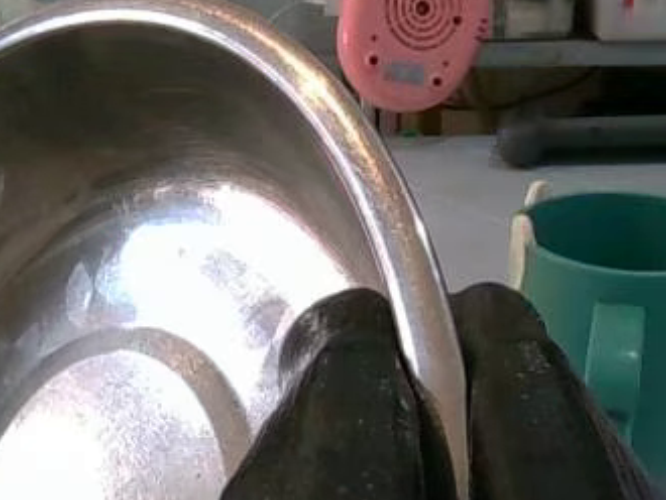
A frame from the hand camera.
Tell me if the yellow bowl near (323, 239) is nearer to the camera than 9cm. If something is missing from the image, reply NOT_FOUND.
NOT_FOUND
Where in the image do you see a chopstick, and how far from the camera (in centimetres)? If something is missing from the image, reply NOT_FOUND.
NOT_FOUND
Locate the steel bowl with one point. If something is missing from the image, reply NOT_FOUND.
(17, 410)
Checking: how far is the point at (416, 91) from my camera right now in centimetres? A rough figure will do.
71
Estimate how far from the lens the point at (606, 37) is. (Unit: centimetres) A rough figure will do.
71
